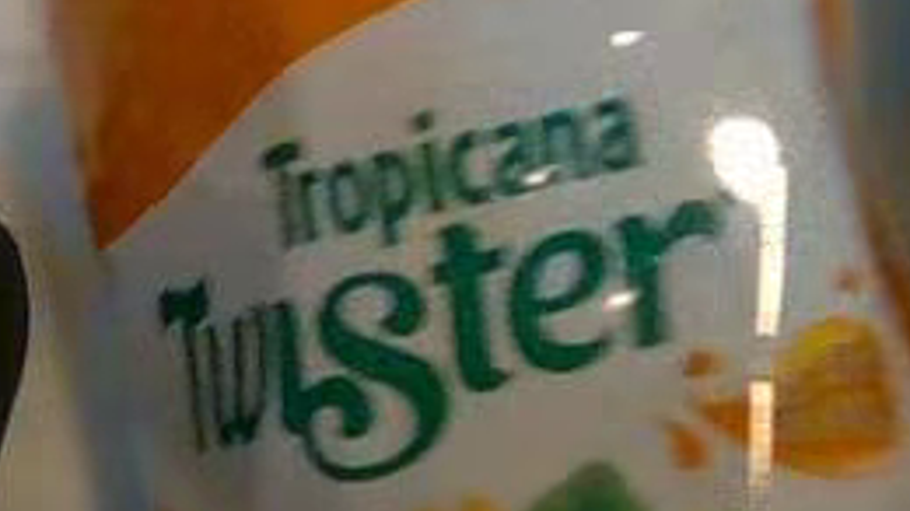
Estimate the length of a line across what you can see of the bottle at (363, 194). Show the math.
Physical size: about 4.2 cm
Endpoints: (103, 247), (834, 100)
Size in the image = sqrt((834 - 103)^2 + (247 - 100)^2) = 746 px
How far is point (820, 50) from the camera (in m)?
0.079
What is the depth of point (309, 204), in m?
0.075
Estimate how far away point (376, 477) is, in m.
0.072
